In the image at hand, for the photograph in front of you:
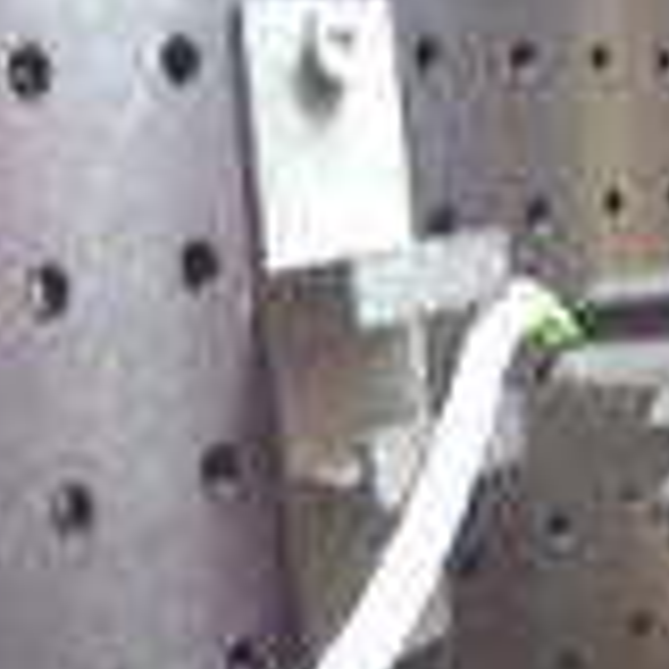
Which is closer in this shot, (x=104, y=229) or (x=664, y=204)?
(x=104, y=229)

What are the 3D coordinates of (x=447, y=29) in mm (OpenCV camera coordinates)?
(21, -43, 160)

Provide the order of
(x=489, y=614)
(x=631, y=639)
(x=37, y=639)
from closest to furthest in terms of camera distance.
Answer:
1. (x=37, y=639)
2. (x=489, y=614)
3. (x=631, y=639)

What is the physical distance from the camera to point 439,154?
15.9 centimetres

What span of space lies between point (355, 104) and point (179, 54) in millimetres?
30

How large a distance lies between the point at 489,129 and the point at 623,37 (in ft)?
0.15

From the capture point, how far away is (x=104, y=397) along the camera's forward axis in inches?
4.96

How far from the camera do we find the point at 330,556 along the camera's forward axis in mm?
142

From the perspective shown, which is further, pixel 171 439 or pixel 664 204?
pixel 664 204

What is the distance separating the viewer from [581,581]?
0.18m

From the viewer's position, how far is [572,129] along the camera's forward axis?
17.8cm

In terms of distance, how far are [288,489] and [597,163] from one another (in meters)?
0.09

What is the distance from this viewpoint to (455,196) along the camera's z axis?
0.16 metres

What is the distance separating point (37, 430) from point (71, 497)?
0.061 ft

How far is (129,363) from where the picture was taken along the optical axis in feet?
0.42

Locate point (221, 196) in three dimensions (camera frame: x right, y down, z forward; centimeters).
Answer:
(-1.8, -1.6, 13.6)

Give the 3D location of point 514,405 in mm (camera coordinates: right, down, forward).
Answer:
(27, 8, 131)

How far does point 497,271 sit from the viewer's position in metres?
0.13

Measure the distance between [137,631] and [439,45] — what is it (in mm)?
94

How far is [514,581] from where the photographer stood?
0.554ft

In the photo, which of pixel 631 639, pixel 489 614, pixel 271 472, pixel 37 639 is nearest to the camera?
pixel 37 639

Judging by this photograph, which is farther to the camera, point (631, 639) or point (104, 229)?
point (631, 639)

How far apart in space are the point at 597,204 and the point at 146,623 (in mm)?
114
